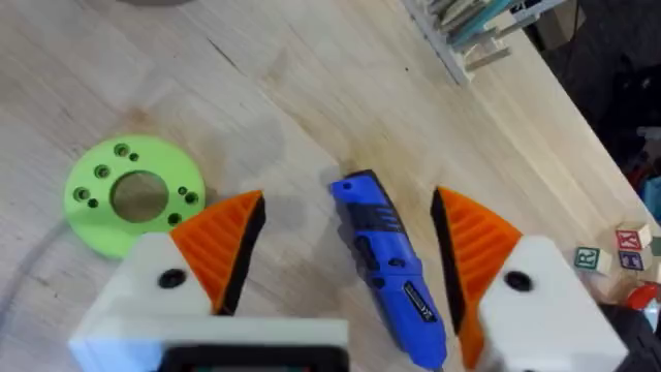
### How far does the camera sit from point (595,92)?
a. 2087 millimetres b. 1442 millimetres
a

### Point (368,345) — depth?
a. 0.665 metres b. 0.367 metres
b

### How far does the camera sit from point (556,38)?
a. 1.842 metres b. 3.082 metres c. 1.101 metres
a

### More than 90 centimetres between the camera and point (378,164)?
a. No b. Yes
a

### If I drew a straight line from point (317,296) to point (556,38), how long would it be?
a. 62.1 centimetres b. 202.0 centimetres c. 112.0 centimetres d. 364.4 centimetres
b

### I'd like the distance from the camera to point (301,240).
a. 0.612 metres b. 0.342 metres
b

